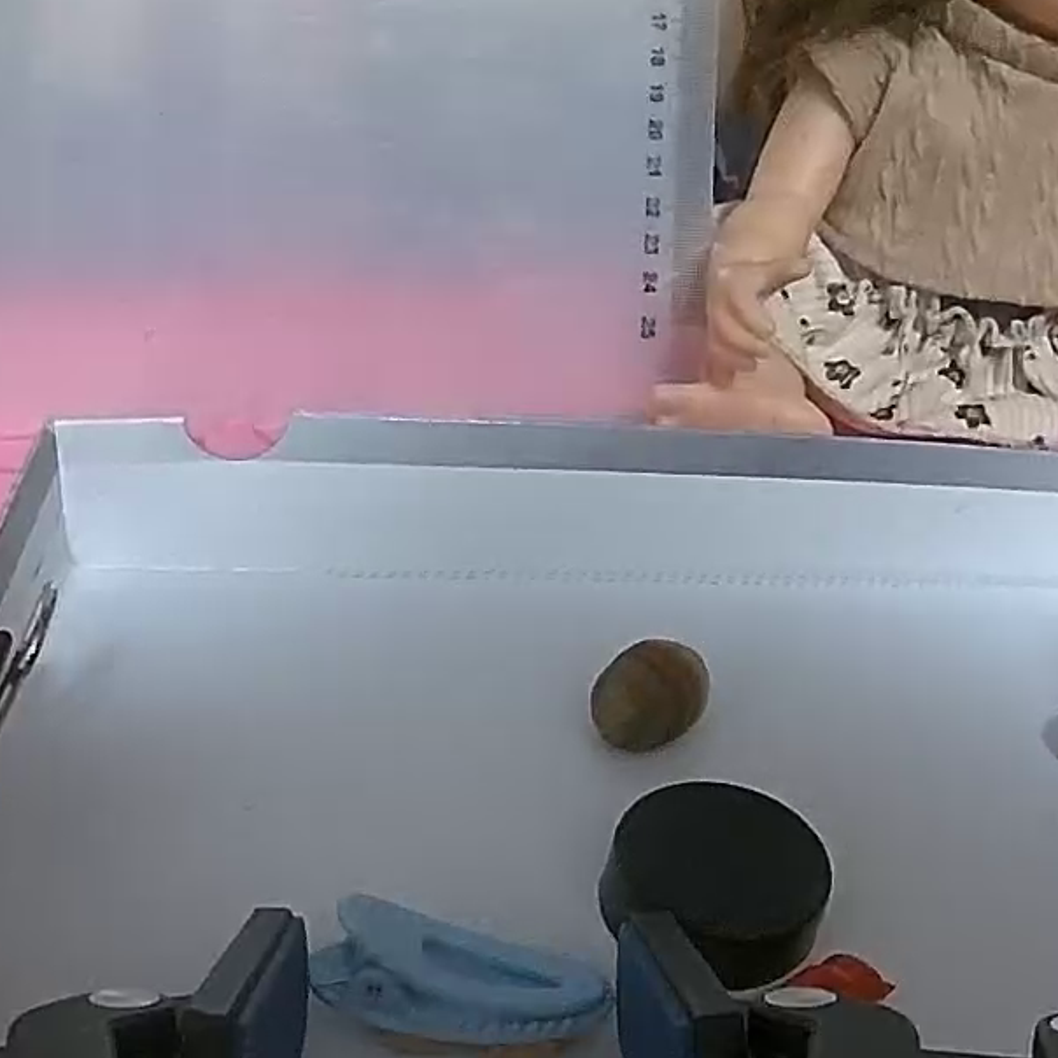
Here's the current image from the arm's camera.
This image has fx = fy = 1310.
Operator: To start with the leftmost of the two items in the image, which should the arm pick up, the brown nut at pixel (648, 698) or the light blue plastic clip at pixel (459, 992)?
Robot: The light blue plastic clip
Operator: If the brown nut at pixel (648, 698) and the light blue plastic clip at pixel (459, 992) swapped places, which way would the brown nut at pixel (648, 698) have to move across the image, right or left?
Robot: Left
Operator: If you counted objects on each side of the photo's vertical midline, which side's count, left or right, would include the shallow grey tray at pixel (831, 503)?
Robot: Right
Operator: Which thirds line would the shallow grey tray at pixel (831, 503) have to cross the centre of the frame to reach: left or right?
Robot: Left
